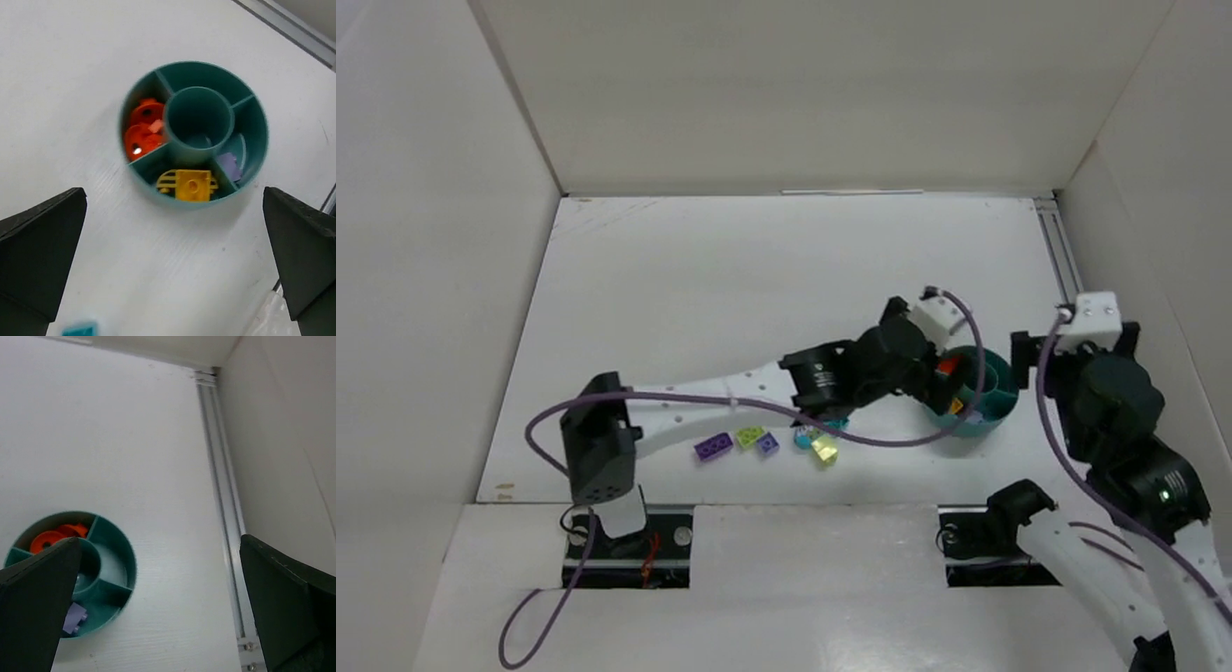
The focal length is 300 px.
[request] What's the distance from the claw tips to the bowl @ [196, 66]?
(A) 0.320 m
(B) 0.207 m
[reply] B
